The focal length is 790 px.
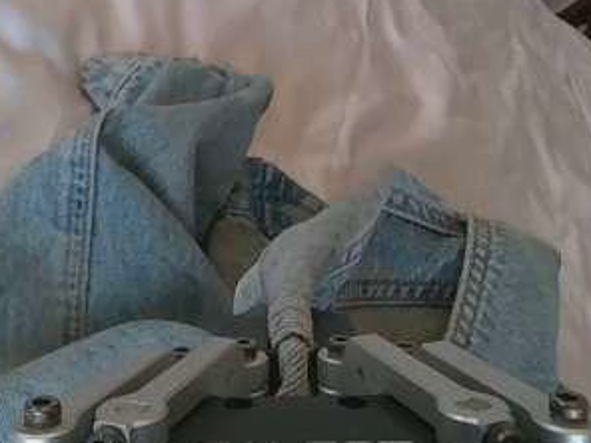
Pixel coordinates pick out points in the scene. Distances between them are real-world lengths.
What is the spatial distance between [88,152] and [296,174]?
0.904 feet

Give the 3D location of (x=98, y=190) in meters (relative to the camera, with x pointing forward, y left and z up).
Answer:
(0.329, 0.084, 0.013)

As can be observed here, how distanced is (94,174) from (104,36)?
180mm

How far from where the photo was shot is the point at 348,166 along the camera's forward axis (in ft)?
2.132

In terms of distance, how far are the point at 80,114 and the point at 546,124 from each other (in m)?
0.895

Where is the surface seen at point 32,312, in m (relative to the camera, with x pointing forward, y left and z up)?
(0.314, 0.106, -0.036)

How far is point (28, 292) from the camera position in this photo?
1.032ft

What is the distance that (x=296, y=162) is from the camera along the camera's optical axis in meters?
0.598

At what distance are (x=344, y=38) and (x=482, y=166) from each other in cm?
22.1

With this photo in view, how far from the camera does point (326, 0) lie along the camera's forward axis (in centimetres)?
73.5

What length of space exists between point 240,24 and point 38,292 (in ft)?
1.142

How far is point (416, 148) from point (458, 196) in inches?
2.77

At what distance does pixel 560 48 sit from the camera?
1596 mm

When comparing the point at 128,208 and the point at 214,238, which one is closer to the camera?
the point at 128,208

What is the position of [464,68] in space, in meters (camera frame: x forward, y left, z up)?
(0.943, -0.200, 0.184)

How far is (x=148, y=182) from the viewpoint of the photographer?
0.363 meters

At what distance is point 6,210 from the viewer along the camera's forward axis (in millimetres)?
318

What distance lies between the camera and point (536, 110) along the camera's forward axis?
118.0cm

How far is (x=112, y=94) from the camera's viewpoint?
0.421 m
